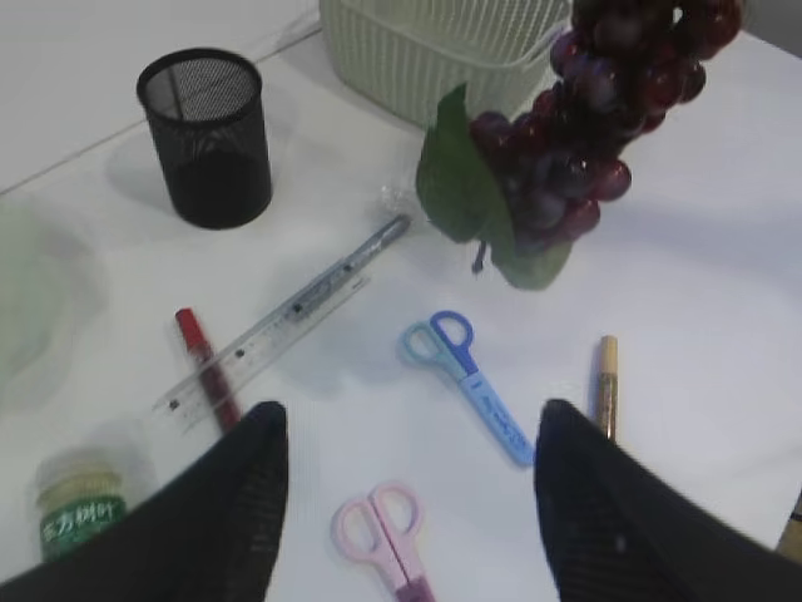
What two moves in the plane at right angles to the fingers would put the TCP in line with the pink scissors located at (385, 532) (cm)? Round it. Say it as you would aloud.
one centimetre left, nineteen centimetres down
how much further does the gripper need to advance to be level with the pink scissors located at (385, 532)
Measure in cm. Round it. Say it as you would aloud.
eighteen centimetres
